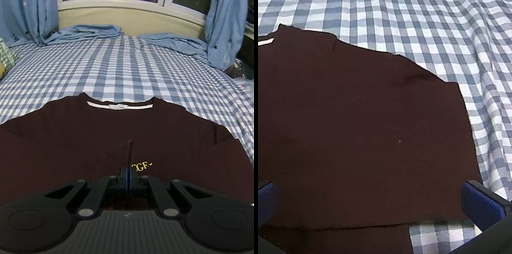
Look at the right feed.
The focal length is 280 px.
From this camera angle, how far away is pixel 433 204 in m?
0.25

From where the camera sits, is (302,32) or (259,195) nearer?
(259,195)

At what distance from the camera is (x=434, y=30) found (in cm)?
50.8

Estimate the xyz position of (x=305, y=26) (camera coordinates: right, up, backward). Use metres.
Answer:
(-0.140, 0.180, -0.475)

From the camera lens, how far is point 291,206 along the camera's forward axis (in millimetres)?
258

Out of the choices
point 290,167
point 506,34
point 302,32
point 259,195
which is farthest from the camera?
point 506,34

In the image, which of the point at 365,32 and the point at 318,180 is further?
the point at 365,32

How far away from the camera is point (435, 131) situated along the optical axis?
321 millimetres

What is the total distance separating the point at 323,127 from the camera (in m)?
0.33

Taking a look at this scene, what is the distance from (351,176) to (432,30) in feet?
1.12

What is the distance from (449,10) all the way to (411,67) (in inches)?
10.86

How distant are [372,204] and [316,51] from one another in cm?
25.7

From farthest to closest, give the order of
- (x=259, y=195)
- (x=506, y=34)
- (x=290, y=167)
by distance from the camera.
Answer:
(x=506, y=34), (x=290, y=167), (x=259, y=195)

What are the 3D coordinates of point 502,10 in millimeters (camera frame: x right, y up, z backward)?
(282, 271, -597)

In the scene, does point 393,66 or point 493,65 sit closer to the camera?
point 393,66

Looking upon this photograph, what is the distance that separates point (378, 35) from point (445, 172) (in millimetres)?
291

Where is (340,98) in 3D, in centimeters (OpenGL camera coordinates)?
(-5.5, 3.7, -35.9)

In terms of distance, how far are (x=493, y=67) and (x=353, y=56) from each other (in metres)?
0.23

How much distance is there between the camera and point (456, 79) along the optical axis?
0.42 metres

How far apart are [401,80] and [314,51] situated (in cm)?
14.4

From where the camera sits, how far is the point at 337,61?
0.41 m

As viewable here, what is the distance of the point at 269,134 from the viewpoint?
313 mm

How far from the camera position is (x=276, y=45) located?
0.42 metres
